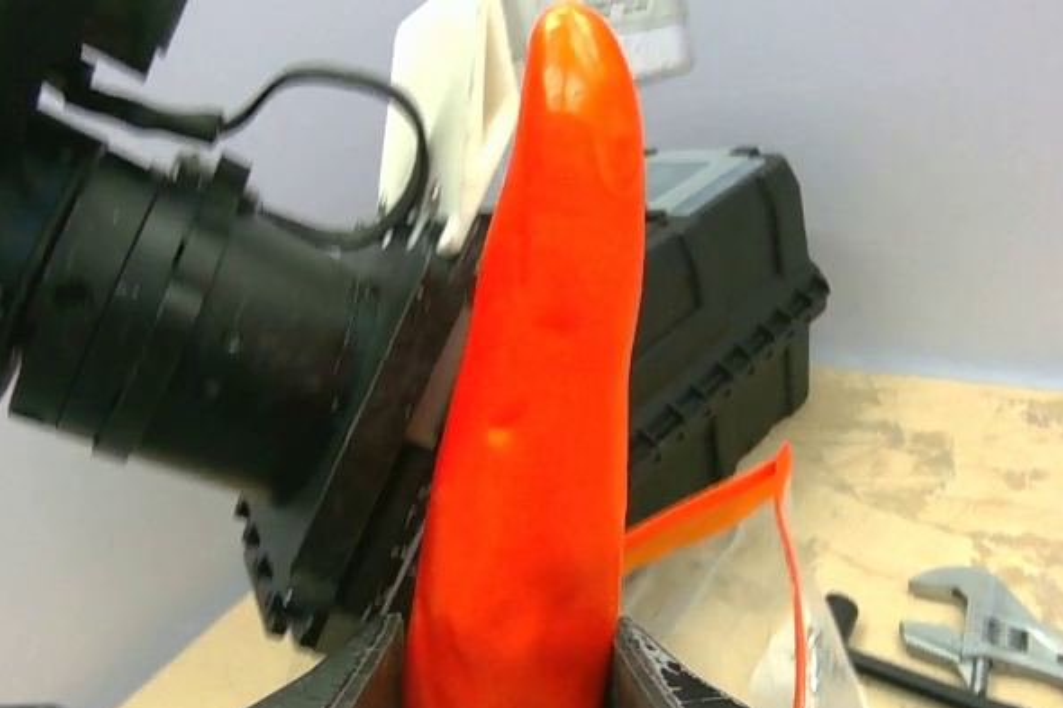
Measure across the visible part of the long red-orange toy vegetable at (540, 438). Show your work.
True size ≈ 2.7 cm
Opposite edges: (446, 430), (625, 446)
Size in pixels = √((625 − 446)² + (446 − 430)²) = 180 px
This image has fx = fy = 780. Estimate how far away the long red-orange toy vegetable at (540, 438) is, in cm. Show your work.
Distance = focal length × true size / size in pixels = 780 × 2.7 / 180 = 11.7 cm
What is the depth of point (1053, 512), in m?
0.494
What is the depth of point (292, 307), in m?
0.150
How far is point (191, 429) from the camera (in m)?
0.151
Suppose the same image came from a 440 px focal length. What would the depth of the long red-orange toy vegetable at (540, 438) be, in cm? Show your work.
Distance = focal length × true size / size in pixels = 440 × 2.7 / 180 = 6.6 cm
